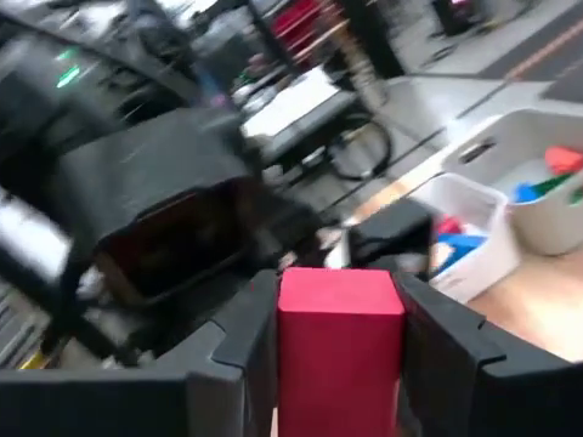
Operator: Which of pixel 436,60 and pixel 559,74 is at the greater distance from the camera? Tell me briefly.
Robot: Pixel 436,60 is further.
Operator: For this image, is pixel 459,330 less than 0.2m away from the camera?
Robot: yes
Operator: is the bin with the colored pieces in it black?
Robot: No, the bins holding colored pieces are white.
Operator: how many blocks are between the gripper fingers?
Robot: One
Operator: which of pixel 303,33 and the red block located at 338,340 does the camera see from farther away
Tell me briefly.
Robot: Pixel 303,33 is farther.
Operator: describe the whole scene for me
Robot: A dark gripper holds a pinkish-red block close to the camera, over a light tabletop. White bins with colored pieces sit on the right, and black equipment fills much of the left. The background is blurry and tilted, with cluttered gear and cables.
